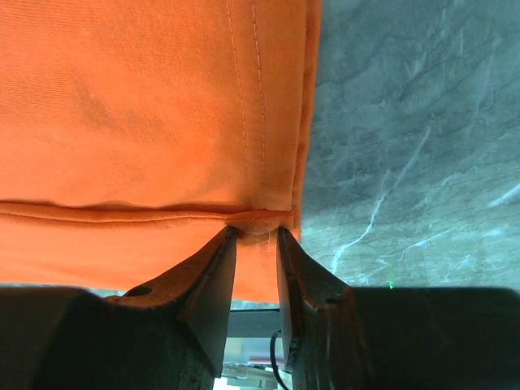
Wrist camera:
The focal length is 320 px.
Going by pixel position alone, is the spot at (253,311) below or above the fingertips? below
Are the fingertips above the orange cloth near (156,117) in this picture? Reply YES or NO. NO
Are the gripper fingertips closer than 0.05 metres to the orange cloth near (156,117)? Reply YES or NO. NO
